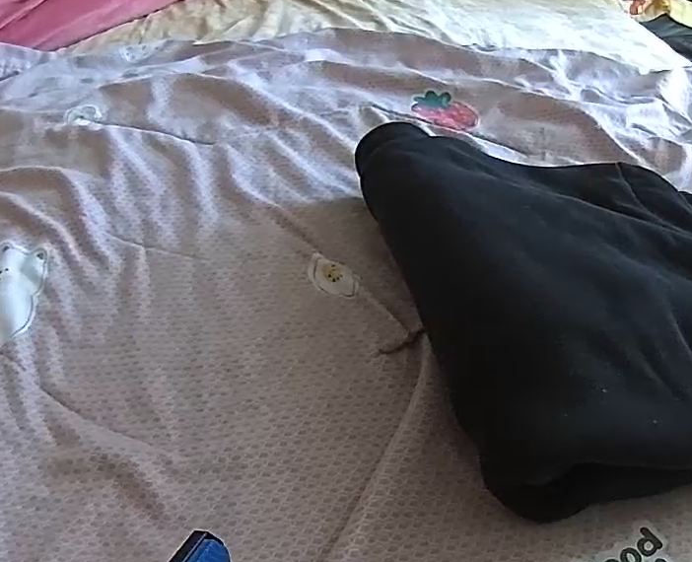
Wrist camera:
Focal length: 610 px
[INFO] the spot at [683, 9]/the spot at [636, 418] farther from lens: spot at [683, 9]
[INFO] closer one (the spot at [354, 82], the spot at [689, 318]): spot at [689, 318]
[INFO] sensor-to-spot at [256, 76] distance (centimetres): 52.0
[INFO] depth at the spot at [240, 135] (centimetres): 45.1
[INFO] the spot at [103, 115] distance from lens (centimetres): 47.4
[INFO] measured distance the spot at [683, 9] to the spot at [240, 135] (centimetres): 156.9
